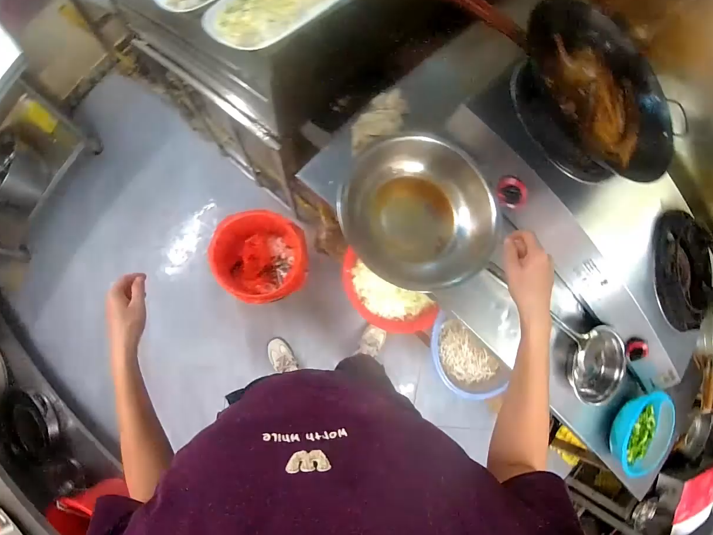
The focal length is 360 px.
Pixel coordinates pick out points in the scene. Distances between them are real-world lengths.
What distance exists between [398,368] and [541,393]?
108.1 cm

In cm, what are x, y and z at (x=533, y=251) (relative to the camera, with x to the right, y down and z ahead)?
(22.7, -2.3, 42.4)

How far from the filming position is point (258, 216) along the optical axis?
3.575 feet

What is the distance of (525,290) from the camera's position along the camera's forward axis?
0.409 meters

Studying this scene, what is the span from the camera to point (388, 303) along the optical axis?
42.09 inches

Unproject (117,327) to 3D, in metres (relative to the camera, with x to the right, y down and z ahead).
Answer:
(-0.318, 0.074, 0.397)

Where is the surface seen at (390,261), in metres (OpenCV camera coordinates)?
(0.062, -0.012, 0.653)

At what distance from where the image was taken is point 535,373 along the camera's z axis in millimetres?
388

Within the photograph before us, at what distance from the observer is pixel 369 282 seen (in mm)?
1047

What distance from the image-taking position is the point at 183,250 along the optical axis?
4.664 feet

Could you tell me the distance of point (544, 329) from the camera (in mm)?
403

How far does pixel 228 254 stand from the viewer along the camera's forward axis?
1.122 m

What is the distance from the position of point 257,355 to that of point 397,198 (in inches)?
38.00

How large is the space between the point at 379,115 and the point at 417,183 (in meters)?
0.151

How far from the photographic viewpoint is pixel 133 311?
0.415 m
